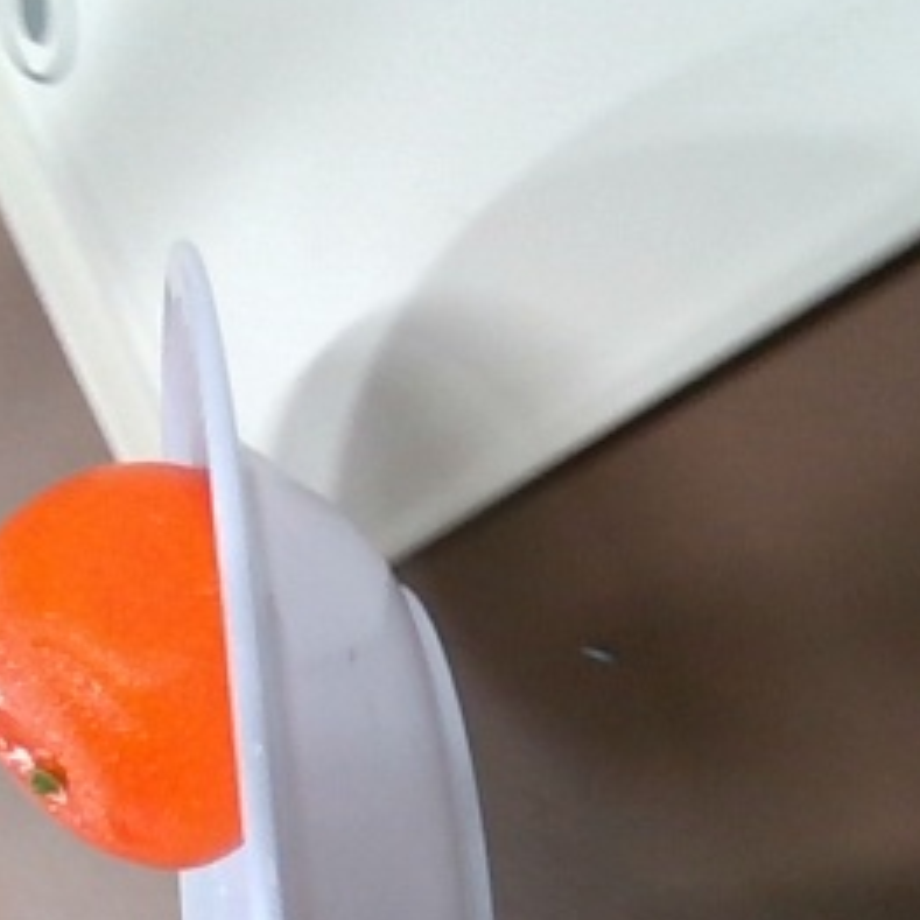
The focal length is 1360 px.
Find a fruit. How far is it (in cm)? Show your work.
Pixel: (85, 624)
Edge pixels: (73, 476), (109, 852)
Size in pixels = √((109 - 73)² + (852 - 476)²) = 378 px
Real size ≈ 5.6 cm
Distance = focal length × real size / size in pixels = 1360 × 5.6 / 378 = 20.1 cm
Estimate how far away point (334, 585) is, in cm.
17.2
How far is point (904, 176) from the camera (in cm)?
19.5
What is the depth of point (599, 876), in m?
0.290
